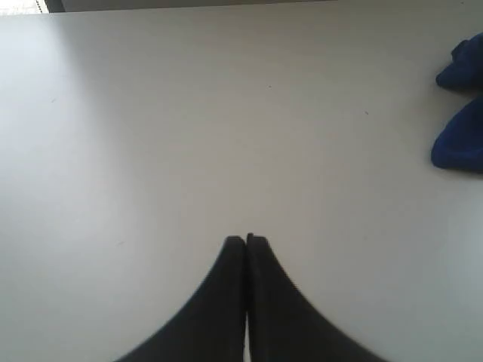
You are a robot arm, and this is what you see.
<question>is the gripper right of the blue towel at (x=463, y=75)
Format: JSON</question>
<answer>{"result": false}</answer>
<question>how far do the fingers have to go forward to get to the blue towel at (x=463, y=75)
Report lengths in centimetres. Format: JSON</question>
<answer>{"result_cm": 31.5}</answer>
